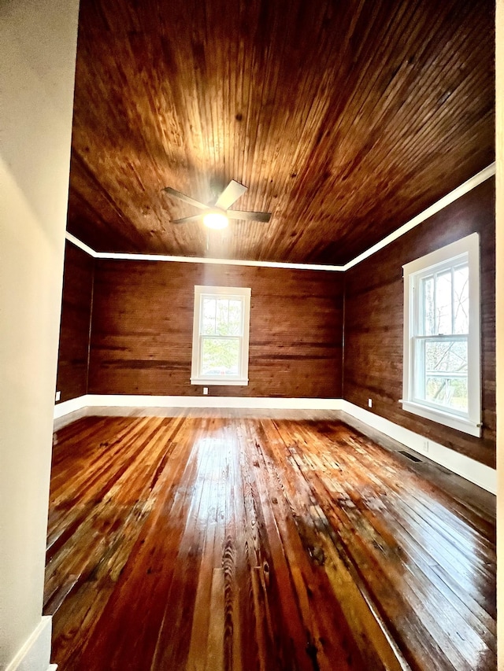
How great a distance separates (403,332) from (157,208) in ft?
11.5

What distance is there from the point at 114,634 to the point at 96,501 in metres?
1.14

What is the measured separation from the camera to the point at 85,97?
1.94 meters

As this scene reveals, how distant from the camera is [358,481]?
258cm

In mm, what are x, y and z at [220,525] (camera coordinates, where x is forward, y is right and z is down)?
(1886, -210, 1251)

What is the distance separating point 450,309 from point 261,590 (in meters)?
3.10

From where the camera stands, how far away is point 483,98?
1.82m

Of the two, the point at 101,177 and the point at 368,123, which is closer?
the point at 368,123

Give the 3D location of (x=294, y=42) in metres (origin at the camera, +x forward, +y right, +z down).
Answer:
(1.55, 0.23, -1.59)

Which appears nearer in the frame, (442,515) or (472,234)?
(442,515)

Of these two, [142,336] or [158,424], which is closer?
[158,424]

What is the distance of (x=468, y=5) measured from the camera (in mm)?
1372

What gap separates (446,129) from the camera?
210 cm

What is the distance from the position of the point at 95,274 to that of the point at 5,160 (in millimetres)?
5172

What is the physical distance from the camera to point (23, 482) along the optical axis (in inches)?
34.4

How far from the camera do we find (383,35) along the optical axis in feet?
4.96

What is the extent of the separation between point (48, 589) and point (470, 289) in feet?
12.2

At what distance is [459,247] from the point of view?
2875 mm

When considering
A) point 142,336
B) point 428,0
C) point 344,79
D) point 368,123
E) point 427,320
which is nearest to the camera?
point 428,0

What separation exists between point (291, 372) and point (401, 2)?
16.0ft

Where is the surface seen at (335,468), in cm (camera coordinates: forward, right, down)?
(284, 83, 132)

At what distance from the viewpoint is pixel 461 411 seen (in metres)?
2.83

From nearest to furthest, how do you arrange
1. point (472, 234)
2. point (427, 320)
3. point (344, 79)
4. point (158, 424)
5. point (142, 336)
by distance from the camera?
1. point (344, 79)
2. point (472, 234)
3. point (427, 320)
4. point (158, 424)
5. point (142, 336)
